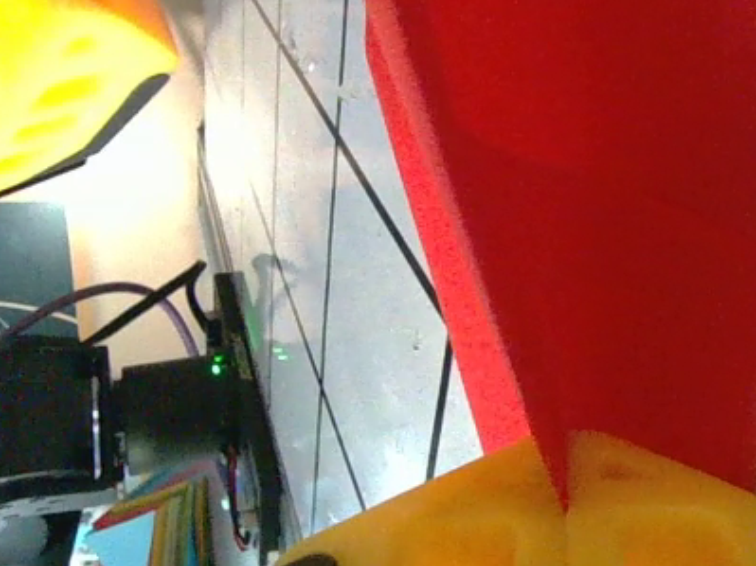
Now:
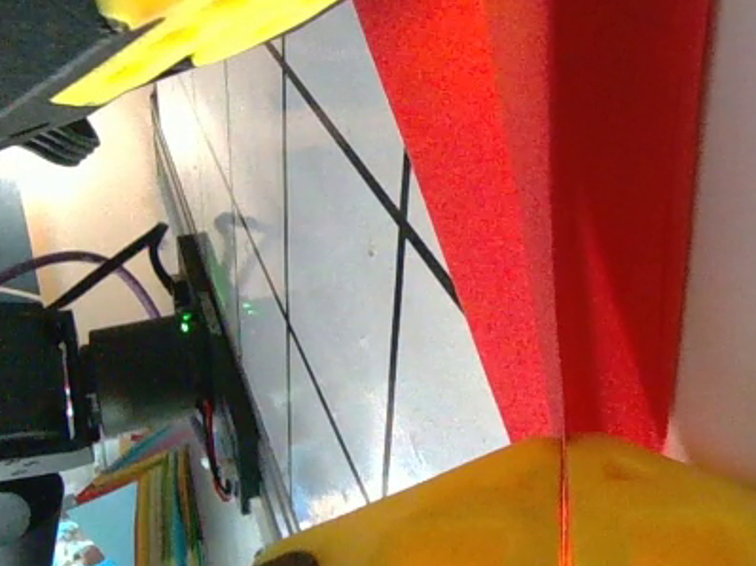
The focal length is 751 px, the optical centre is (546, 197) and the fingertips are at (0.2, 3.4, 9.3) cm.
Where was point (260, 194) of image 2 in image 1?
[295, 234]
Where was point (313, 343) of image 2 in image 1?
[339, 391]
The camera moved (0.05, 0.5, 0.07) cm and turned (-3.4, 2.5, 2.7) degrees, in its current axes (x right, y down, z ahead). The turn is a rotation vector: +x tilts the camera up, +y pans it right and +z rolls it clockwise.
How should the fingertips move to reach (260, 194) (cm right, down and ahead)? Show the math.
Same point in image 1: (295, 234)
Lens distortion: small
Corrected for the turn = (295, 234) rotated by (3.4, -2.5, -2.7) degrees = (259, 202)
Shift in y = 202 - 194 = 8 px, too small to triangulate
Depth ≈ 29.2 cm
Right of the camera = (x - centre x) * depth / focal length = (260 - 546) * 29.2 / 751 = -11.1 cm
Down from the camera = (y - centre y) * depth / focal length = (194 - 197) * 29.2 / 751 = -0.1 cm
From the fingertips = (right, down, depth) - fingertips = (-11.1, -0.1, 29.2) - (0.2, 3.4, 9.3) = (-11.3, -3.5, 19.9) cm
Between the fingers? no
